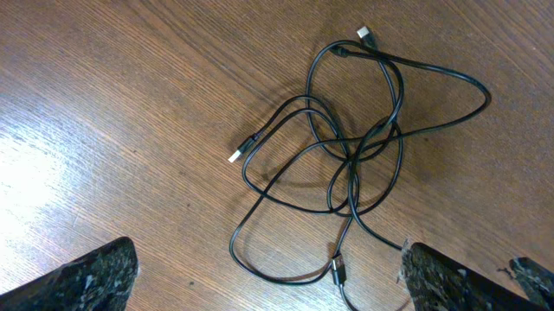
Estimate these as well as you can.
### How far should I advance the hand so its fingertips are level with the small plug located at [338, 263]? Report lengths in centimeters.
13.2 cm

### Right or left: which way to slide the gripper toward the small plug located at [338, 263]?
Right

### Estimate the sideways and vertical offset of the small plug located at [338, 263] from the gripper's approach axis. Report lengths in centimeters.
Right 6.1 cm and down 14.5 cm

